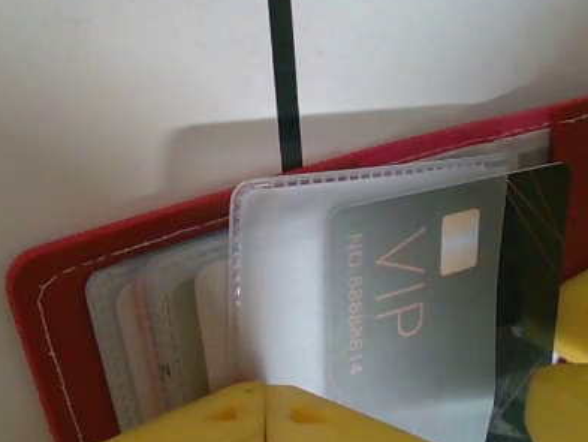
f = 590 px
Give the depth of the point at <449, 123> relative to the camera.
112 mm

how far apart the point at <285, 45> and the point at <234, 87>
11 mm

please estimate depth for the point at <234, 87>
89 mm

